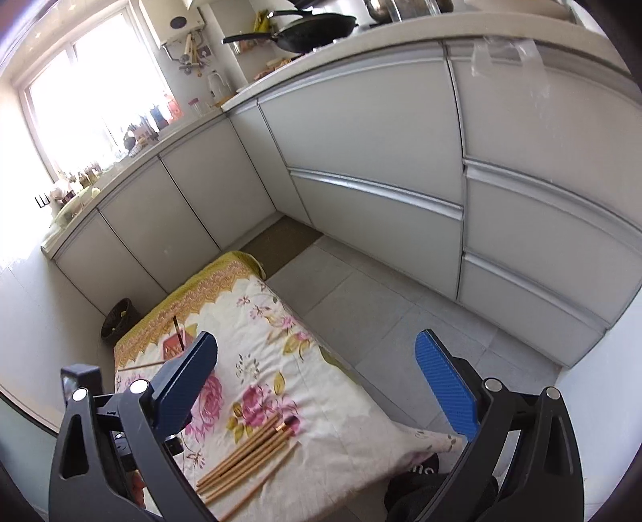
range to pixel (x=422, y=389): 59 centimeters
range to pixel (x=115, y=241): 93 centimeters
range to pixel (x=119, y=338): 83 centimeters
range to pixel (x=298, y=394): 40 centimeters
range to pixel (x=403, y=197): 57 centimeters
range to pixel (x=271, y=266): 123 centimeters
